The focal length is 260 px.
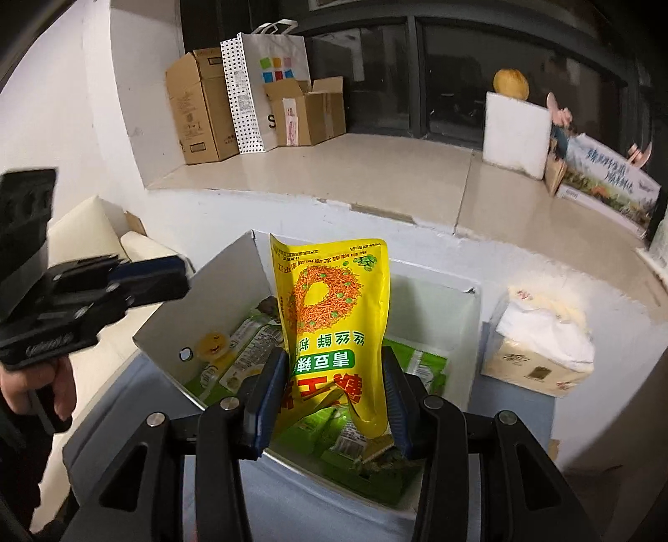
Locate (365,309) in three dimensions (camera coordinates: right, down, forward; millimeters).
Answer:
(17, 10, 124)

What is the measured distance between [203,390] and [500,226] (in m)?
0.418

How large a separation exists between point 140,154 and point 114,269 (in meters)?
0.782

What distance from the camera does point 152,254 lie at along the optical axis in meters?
0.781

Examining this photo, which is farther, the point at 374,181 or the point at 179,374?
the point at 374,181

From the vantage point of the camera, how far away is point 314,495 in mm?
187

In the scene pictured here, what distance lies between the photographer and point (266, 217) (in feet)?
1.414

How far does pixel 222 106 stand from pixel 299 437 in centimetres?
81.3

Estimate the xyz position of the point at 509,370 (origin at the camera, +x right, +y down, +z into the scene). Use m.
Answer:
(0.203, 0.093, 0.226)

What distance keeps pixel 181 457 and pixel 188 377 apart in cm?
25.5

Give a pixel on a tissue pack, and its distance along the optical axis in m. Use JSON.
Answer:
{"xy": [539, 350], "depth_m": 0.188}

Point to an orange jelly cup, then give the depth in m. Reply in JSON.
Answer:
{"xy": [213, 344], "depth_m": 0.296}

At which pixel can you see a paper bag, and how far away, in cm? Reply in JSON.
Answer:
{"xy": [253, 91], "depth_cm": 53.1}

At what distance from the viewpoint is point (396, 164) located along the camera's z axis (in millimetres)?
453

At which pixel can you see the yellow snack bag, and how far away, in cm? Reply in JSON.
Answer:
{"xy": [330, 317], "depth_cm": 12.4}

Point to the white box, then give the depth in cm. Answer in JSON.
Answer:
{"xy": [201, 317], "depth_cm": 28.2}

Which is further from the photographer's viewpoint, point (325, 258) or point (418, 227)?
point (418, 227)

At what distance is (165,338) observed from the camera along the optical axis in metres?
0.237

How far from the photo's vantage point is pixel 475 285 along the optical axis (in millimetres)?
213

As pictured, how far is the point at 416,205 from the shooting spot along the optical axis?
0.313 m

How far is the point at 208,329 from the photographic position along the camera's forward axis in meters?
0.297

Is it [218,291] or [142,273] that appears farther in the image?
[218,291]
